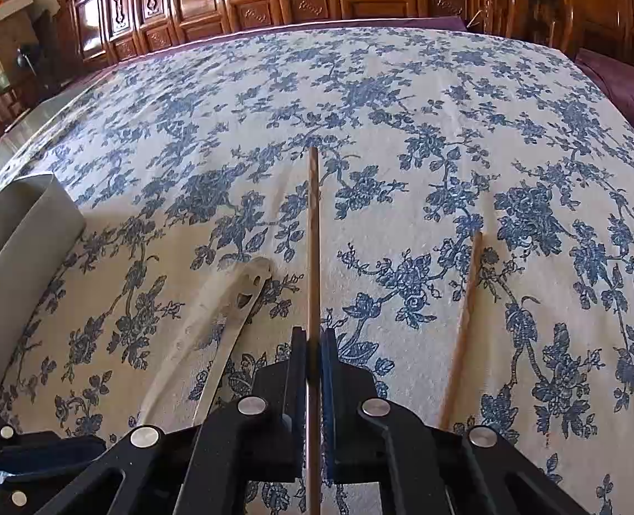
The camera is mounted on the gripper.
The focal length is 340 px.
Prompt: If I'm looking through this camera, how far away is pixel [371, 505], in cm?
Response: 11.0 centimeters.

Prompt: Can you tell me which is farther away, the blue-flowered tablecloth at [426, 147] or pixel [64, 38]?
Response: Pixel [64, 38].

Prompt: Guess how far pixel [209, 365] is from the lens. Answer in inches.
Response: 6.3 inches.

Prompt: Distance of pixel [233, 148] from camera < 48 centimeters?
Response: Yes.

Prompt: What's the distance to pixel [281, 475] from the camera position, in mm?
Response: 65 millimeters.

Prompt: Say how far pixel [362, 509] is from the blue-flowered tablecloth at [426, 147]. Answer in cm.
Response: 24.1 centimeters.

